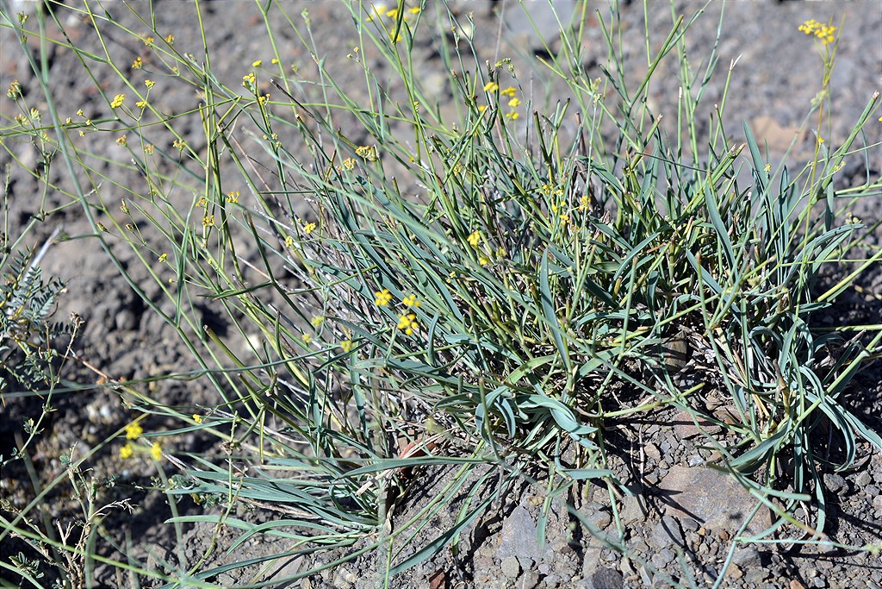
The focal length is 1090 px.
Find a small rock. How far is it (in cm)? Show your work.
Position in the image: (519, 536)
Opposite edges: (516, 507), (522, 556)
Span in the image = √((522 - 516)² + (556 - 507)²) = 49 px
Physical span ≈ 3.6 cm
Distance = focal length × physical span / span in the image = 1090 × 3.6 / 49 = 80.1 cm
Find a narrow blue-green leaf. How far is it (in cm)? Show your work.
Position in the image: (551, 311)
Opposite edges: (543, 253), (567, 372)
Span in the image = √((567 - 543)² + (372 - 253)²) = 121 px
Physical span ≈ 8.4 cm
Distance = focal length × physical span / span in the image = 1090 × 8.4 / 121 = 75.7 cm
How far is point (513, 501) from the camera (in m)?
0.808
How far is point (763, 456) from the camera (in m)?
0.754
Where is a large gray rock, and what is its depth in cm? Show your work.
Position in the image: (710, 500)
Opposite edges: (661, 481), (770, 521)
Span in the image = √((770 - 661)² + (521 - 481)²) = 116 px
Physical span ≈ 8.3 cm
Distance = focal length × physical span / span in the image = 1090 × 8.3 / 116 = 78.0 cm
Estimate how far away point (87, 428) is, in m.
1.034
